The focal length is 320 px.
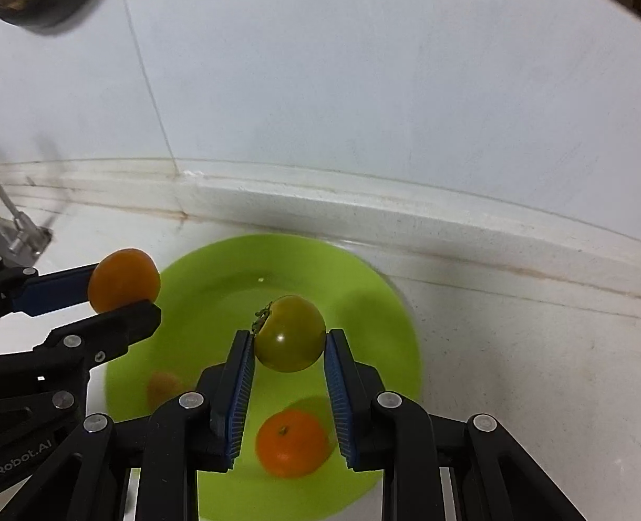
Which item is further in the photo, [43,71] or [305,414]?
[43,71]

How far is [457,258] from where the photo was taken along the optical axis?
26.8 cm

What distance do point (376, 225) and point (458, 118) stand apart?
0.362 feet

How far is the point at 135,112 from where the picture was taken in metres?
0.236

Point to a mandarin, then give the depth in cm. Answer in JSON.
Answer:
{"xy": [292, 443], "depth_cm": 14.9}

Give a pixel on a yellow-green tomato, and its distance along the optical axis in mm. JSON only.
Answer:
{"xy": [291, 333], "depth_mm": 106}

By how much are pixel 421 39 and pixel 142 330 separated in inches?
8.51

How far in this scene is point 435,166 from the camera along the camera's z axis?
0.224m

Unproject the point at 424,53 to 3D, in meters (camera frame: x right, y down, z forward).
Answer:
(0.067, -0.124, 0.160)

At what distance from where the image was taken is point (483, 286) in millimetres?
253

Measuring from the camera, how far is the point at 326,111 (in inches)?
8.27

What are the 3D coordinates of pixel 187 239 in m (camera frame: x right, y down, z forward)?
(-0.127, -0.020, 0.291)

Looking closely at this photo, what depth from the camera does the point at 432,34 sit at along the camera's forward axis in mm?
149

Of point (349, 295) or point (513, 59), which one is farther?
point (349, 295)

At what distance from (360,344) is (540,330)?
0.526 feet

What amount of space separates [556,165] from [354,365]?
21.9cm

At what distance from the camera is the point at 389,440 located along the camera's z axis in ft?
0.222

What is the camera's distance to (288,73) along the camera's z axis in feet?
0.627

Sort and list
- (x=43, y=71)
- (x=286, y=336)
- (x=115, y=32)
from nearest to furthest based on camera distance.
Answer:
(x=286, y=336)
(x=115, y=32)
(x=43, y=71)
